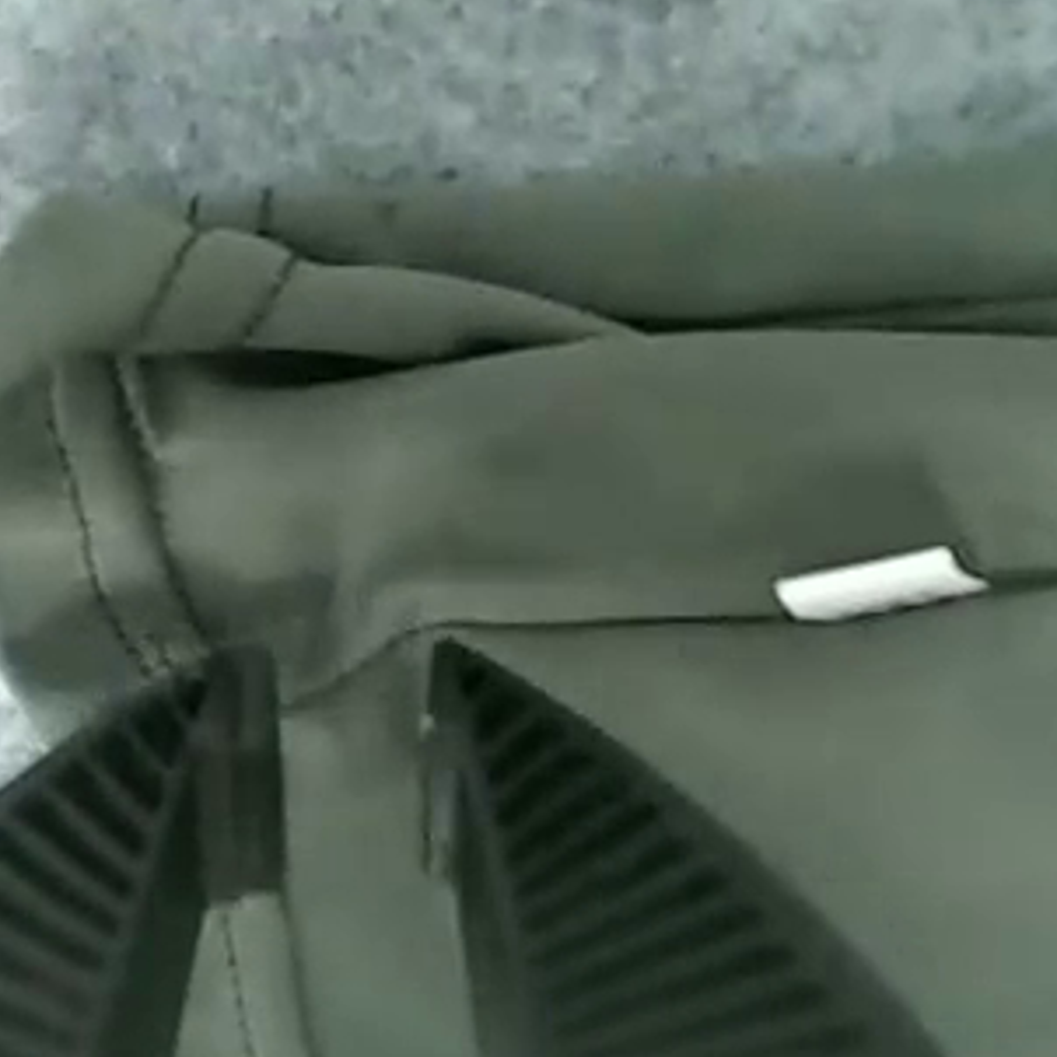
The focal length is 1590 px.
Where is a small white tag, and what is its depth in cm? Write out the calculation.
Location: (876, 589)
Edge pixels: (781, 606), (959, 569)
Size in the image = sqrt((959 - 781)**2 + (606 - 569)**2) = 182 px
Physical size ~ 1.6 cm
Distance from the camera = focal length * physical size / size in the image = 1590 * 1.6 / 182 = 14.0 cm
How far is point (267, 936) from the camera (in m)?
0.16
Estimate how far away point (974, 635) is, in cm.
14.3
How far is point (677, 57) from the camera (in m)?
0.15
